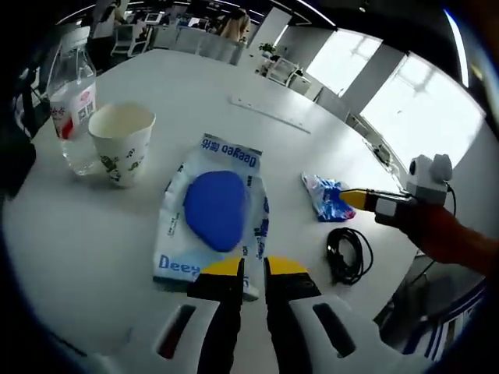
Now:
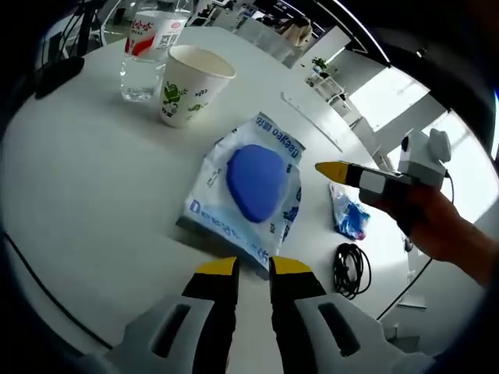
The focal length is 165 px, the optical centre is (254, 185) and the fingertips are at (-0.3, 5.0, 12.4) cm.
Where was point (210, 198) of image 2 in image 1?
[175, 247]
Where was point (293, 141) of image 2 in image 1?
[247, 150]
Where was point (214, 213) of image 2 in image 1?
[182, 260]
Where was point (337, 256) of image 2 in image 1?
[328, 247]
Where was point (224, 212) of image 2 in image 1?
[192, 255]
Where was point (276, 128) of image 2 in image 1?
[225, 145]
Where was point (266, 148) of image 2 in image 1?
[218, 171]
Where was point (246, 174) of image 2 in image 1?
[204, 208]
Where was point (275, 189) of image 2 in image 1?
[238, 210]
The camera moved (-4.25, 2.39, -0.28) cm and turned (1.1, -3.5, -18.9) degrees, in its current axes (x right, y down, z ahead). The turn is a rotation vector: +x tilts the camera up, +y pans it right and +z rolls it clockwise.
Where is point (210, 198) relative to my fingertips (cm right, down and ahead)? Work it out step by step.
Same point in image 1: (175, 247)
Lens distortion: too large to triangulate
Depth by eye ≈ 14.1 cm
Right of the camera = (x - centre x) · depth / focal length = (210 - 254) · 14.1 / 165 = -3.8 cm
Down from the camera = (y - centre y) · depth / focal length = (198 - 185) · 14.1 / 165 = 1.1 cm
From the fingertips = (right, down, depth) - fingertips = (-3.8, 1.1, 14.1) - (-0.3, 5.0, 12.4) = (-3.5, -3.9, 1.7) cm
Between the fingers? no
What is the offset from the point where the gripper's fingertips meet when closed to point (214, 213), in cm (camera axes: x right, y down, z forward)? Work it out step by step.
Same point in image 1: (182, 260)
Lens distortion: too large to triangulate
Depth by eye ≈ 13.7 cm
Right of the camera ≈ -3.5 cm
Down from the camera ≈ 2.3 cm
From the fingertips = (right, down, depth) - fingertips = (-3.5, 2.3, 13.7) - (-0.3, 5.0, 12.4) = (-3.2, -2.7, 1.3) cm
Between the fingers? no
